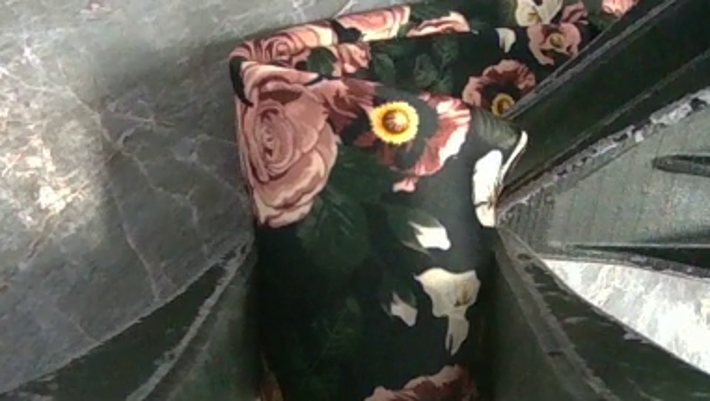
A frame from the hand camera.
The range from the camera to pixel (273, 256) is 12cm.
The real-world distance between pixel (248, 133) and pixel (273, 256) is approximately 2cm.
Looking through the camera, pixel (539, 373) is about 9cm away.
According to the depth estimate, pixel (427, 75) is 17cm from the camera.
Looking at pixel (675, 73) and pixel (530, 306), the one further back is pixel (675, 73).
